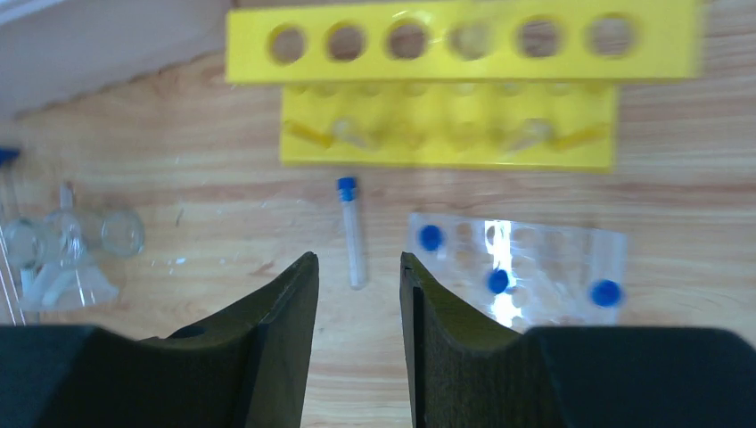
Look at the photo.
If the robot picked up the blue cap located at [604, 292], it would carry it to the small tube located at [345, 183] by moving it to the left in the frame.
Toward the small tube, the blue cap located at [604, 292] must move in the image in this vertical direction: up.
